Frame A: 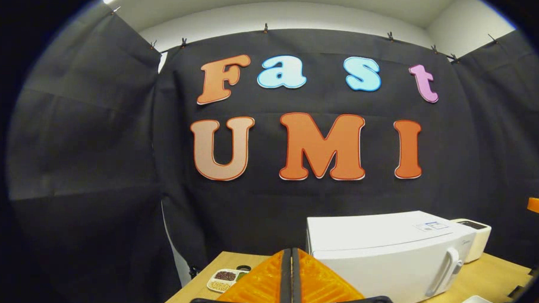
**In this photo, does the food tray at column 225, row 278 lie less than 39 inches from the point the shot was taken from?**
Yes.

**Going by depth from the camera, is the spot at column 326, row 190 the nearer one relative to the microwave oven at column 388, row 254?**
No.

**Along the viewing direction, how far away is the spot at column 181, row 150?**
38 inches.

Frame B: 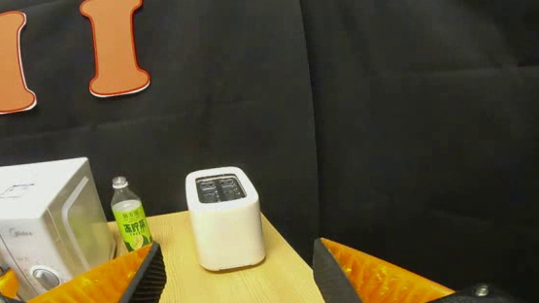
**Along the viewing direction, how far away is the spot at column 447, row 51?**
23 inches.

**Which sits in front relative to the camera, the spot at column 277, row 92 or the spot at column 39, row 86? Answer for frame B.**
The spot at column 39, row 86.

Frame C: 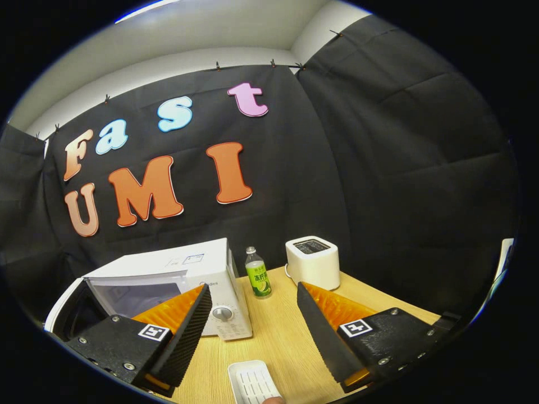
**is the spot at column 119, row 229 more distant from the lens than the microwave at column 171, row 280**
Yes.

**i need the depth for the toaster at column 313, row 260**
19 inches.

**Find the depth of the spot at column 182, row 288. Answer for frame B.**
20 inches.

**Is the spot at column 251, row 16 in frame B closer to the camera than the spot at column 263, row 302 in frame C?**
No.

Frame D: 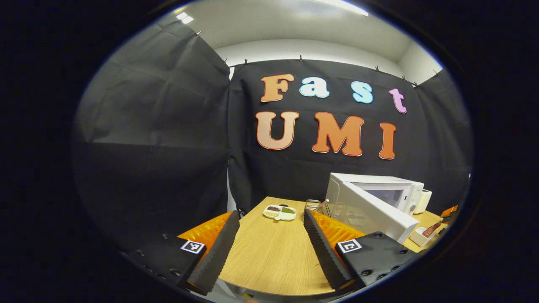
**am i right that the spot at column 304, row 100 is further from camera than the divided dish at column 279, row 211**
Yes.

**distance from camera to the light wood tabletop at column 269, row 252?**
12 inches.

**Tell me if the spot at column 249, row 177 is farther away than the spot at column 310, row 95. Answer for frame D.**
Yes.

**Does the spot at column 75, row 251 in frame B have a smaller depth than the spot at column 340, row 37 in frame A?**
Yes.

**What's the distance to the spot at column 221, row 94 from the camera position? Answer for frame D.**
40 inches.

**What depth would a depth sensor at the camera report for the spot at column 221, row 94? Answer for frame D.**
41 inches.

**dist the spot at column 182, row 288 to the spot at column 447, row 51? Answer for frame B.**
31 inches.

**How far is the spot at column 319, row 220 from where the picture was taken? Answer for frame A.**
21 inches.

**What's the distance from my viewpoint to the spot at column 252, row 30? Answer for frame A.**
39 inches.

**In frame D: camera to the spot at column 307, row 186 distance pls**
37 inches.

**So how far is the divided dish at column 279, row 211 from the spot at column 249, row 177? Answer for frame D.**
23 inches.

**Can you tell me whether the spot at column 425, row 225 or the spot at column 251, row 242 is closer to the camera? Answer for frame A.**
The spot at column 425, row 225.

